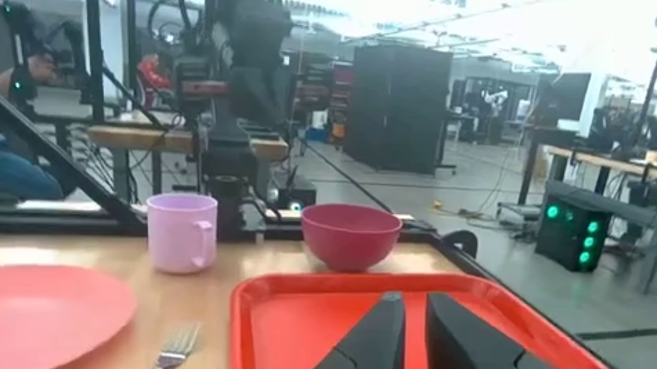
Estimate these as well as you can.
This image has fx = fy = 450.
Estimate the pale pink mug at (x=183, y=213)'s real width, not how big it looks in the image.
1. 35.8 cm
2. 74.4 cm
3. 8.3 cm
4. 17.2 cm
3

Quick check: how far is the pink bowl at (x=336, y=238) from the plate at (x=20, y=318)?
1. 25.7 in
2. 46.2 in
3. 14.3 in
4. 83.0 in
3

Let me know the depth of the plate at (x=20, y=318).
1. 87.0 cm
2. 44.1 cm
2

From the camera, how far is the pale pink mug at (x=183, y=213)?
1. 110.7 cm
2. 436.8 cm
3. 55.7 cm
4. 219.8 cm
3

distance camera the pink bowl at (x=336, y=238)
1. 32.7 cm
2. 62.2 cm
2

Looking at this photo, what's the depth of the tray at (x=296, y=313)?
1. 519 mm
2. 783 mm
1

